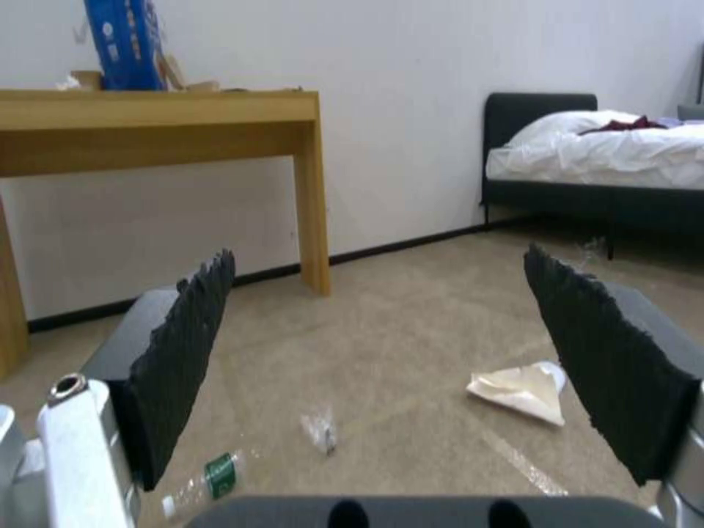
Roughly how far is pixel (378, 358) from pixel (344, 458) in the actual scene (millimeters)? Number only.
438
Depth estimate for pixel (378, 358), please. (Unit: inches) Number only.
50.7
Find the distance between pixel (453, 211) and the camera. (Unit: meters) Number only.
2.742
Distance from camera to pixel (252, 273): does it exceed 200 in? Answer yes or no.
No
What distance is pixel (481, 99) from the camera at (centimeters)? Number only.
271.4
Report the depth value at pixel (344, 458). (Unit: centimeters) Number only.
87.7
